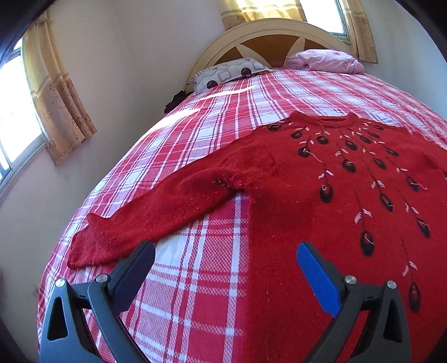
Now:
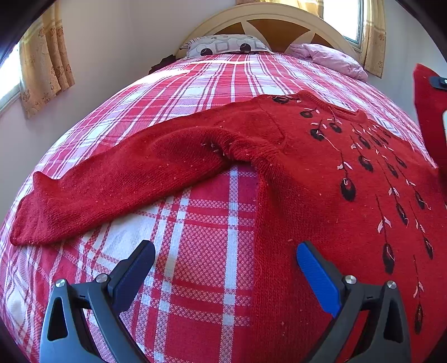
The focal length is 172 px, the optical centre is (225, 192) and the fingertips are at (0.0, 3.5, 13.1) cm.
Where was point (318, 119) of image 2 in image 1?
[307, 137]
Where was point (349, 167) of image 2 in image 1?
[331, 173]
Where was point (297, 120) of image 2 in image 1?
[287, 143]
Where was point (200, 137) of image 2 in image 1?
[211, 176]
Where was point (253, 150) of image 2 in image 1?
[244, 180]
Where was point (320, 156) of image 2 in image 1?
[303, 171]
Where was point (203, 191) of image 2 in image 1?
[217, 214]
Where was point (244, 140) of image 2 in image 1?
[238, 174]
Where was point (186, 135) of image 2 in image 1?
[201, 176]
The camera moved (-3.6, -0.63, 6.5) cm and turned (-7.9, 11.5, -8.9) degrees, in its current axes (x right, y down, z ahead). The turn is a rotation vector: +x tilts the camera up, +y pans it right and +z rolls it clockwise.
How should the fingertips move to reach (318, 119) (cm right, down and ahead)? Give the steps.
Same point in image 1: (307, 137)
Lens distortion: too large to triangulate
Depth ≈ 22.0 cm
Right of the camera ≈ 14.4 cm
Down from the camera ≈ -11.2 cm
From the fingertips = (right, down, depth) − fingertips = (14.4, -11.2, 22.0) − (0.0, 3.5, 13.1) = (14.4, -14.7, 8.9) cm
Between the fingers? no
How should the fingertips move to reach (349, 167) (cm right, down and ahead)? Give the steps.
Same point in image 1: (331, 173)
Lens distortion: too large to triangulate
Depth ≈ 15.5 cm
Right of the camera ≈ 14.1 cm
Down from the camera ≈ -2.8 cm
From the fingertips = (right, down, depth) − fingertips = (14.1, -2.8, 15.5) − (0.0, 3.5, 13.1) = (14.1, -6.3, 2.4) cm
Between the fingers? no
